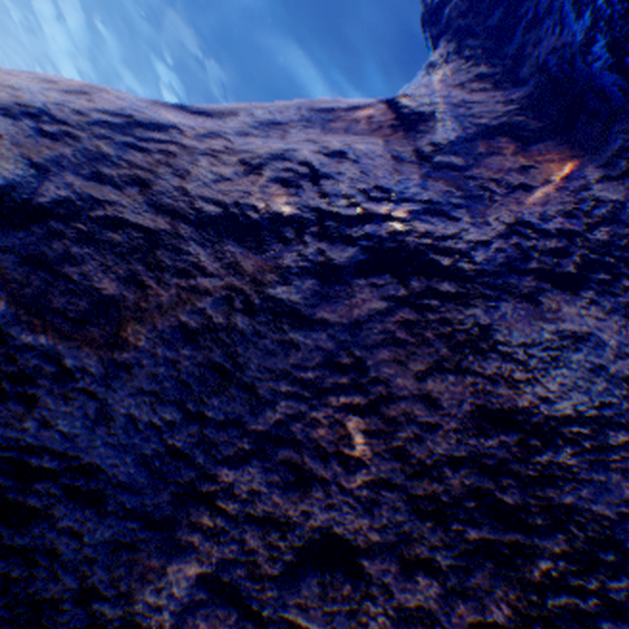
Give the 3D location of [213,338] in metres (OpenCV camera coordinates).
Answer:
(-0.35, 0.07, 2.12)

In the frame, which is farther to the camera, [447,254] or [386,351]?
[447,254]

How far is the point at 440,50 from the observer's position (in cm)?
348

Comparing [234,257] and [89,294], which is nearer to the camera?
[89,294]

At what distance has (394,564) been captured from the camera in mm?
1989

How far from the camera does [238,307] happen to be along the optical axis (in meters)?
2.19

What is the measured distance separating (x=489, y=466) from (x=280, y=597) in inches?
29.0

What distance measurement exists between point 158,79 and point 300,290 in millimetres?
16827

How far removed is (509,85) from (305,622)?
8.45 ft

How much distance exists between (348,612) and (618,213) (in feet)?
5.40

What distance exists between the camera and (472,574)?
196 cm

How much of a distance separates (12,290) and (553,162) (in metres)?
2.24

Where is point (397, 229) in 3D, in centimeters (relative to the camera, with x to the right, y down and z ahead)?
(32, -36, 249)

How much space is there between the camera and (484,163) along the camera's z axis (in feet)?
9.02

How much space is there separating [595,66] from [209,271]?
5.85ft

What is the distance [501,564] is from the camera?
77.3 inches

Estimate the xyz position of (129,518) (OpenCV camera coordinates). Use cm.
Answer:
(-56, 58, 188)

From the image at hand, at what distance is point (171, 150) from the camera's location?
2.40 meters

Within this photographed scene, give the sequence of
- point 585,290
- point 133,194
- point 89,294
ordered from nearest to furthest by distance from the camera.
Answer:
point 89,294, point 133,194, point 585,290

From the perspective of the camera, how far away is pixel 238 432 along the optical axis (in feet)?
6.87

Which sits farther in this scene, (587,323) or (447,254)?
(447,254)

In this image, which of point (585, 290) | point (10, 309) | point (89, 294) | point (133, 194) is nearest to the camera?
point (10, 309)

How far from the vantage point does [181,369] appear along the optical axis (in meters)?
2.04
